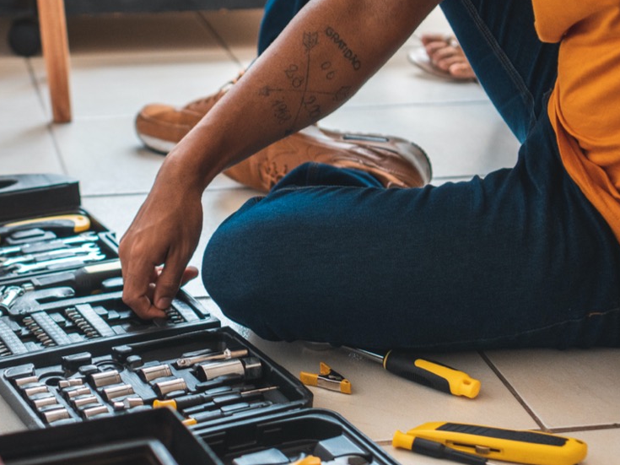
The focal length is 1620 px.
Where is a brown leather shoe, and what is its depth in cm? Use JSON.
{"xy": [336, 153], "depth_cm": 174.2}
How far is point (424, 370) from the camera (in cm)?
143.9
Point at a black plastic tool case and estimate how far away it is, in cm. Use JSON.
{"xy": [124, 375], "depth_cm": 140.4}
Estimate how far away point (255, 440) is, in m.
1.302
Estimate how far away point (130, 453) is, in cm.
102.9
